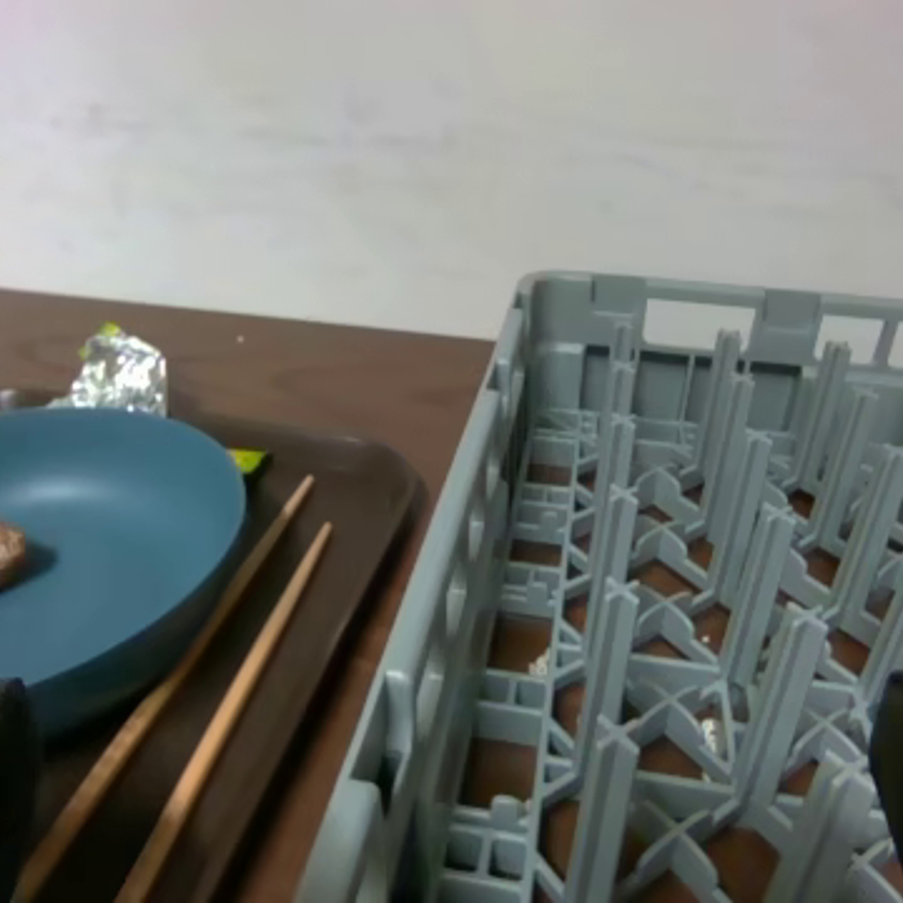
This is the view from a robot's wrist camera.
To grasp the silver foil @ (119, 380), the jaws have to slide left.
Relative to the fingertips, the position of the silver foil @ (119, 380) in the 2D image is higher.
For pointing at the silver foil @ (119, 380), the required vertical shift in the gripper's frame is down.
